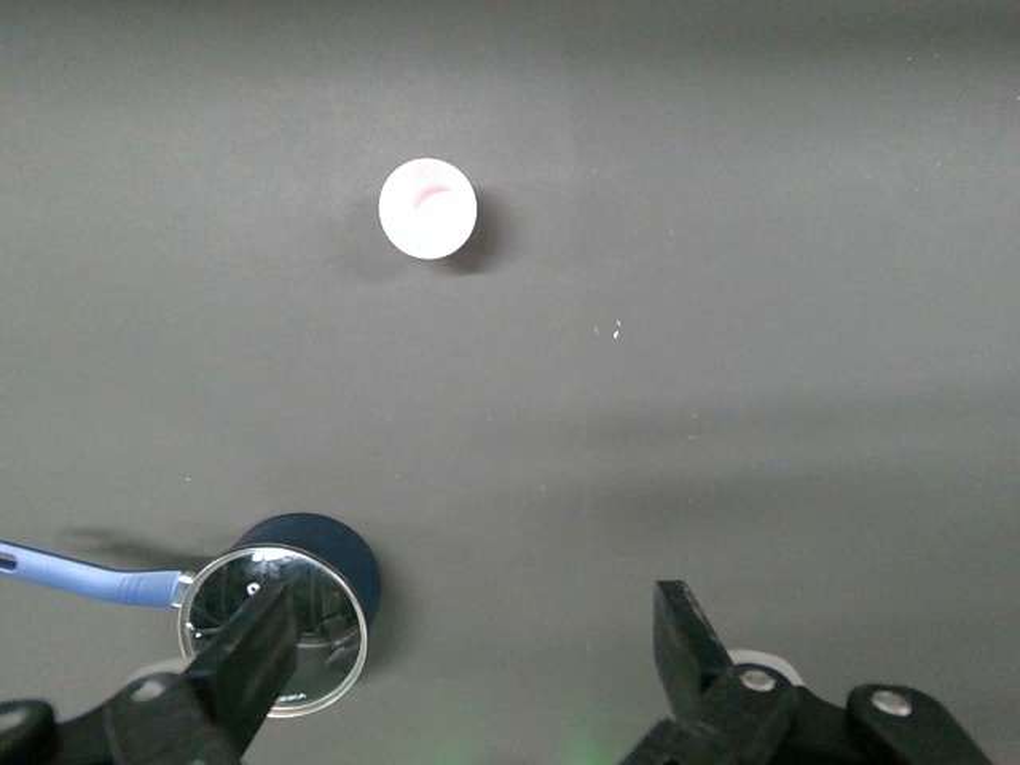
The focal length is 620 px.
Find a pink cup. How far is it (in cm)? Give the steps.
Location: (427, 207)
Opposite edges: (427, 158), (427, 258)
Size in the image = 258 - 158 = 100 px
Physical size ~ 7.7 cm
Depth = focal length * physical size / size in the image = 620 * 7.7 / 100 = 47.7 cm
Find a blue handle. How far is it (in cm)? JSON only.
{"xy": [80, 571], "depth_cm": 55.6}
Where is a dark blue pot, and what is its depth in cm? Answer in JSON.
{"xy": [327, 542], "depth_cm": 59.7}
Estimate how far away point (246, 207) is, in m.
0.56
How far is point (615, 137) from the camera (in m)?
0.54
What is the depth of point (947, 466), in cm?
60.3
